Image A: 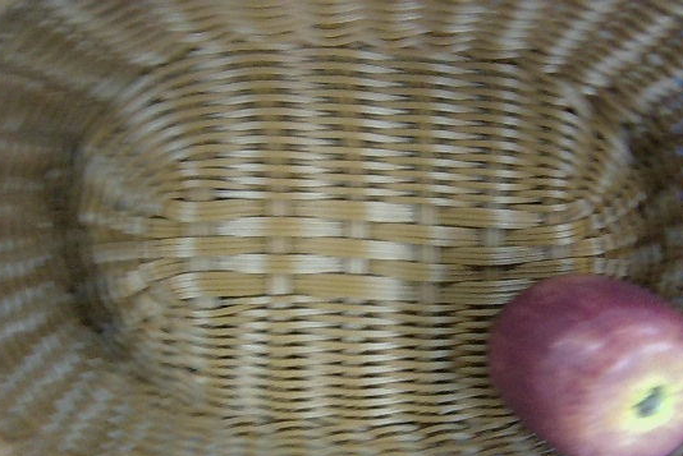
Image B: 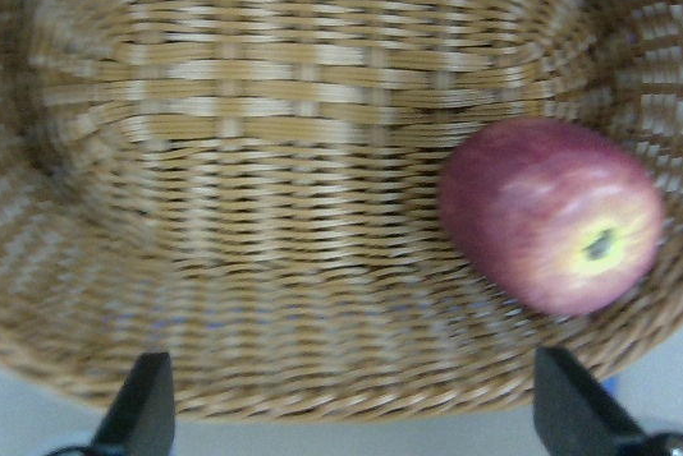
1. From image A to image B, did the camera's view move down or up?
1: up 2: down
2
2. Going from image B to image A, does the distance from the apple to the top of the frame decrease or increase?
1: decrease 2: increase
2
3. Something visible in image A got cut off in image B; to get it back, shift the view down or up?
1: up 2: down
1
